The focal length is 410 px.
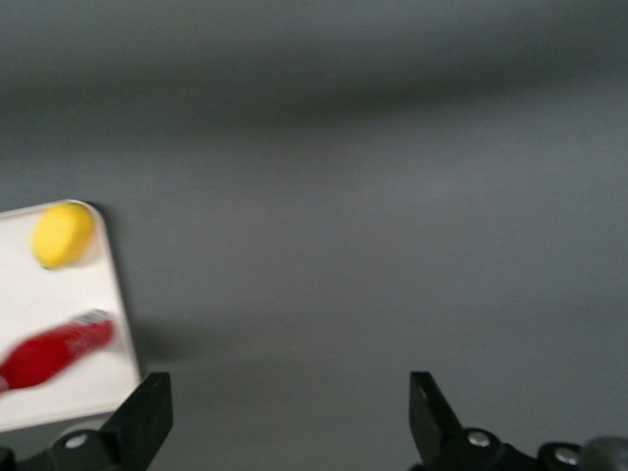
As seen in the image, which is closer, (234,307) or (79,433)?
(79,433)

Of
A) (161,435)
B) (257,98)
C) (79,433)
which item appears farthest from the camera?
(257,98)

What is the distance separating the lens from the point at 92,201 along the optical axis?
49.7cm

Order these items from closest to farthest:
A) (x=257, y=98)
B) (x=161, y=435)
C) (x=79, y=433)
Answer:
(x=79, y=433) < (x=161, y=435) < (x=257, y=98)

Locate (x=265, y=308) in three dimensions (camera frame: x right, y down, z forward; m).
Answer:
(-0.061, 0.092, 0.505)

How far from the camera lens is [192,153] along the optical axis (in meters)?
0.49

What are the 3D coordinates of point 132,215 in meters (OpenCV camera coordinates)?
(-0.225, -0.025, 0.499)

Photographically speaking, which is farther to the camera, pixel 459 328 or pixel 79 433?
pixel 459 328

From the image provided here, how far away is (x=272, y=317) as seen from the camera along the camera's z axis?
0.51 meters

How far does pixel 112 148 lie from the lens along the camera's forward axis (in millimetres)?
494

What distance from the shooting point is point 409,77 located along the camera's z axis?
49.2 cm

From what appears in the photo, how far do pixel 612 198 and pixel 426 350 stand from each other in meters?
0.30

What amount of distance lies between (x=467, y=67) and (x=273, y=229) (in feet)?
1.01

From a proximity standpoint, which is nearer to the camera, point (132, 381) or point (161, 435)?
point (161, 435)

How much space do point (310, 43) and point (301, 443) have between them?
0.50 m

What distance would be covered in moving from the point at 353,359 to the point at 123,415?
424 millimetres

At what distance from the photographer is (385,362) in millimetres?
509

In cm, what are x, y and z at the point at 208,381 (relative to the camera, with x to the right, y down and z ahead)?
(-13.4, 18.6, 50.9)

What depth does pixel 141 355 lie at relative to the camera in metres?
0.51

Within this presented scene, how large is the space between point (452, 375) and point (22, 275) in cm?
55.7

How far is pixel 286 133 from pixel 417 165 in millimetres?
165

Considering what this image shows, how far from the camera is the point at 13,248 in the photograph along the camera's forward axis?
19.71 inches

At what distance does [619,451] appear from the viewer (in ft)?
0.31
